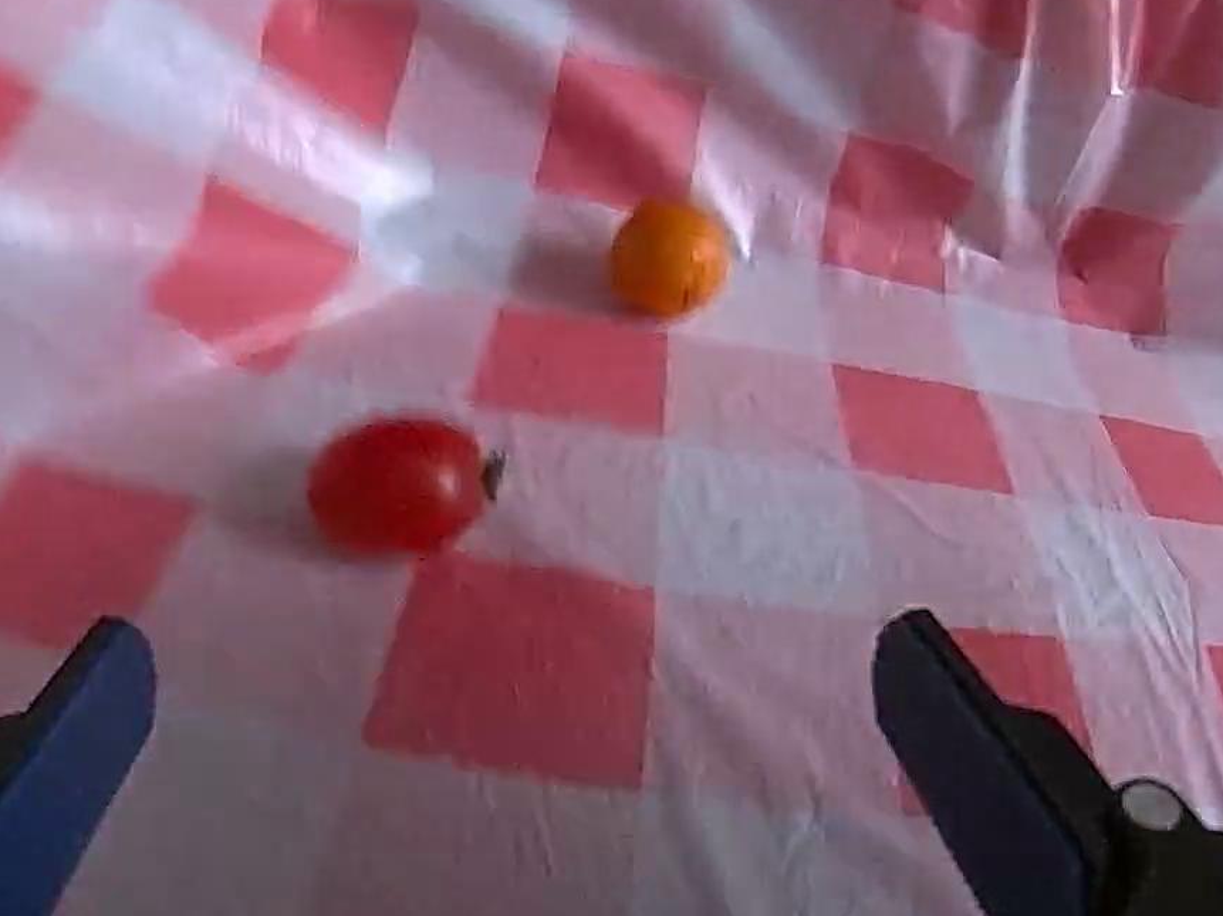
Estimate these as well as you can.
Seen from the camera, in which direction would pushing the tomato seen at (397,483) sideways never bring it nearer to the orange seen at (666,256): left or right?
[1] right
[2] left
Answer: [2]
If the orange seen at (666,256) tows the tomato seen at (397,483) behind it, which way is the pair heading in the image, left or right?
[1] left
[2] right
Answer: [2]
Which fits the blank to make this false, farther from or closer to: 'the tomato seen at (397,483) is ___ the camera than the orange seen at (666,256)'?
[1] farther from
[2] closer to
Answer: [1]
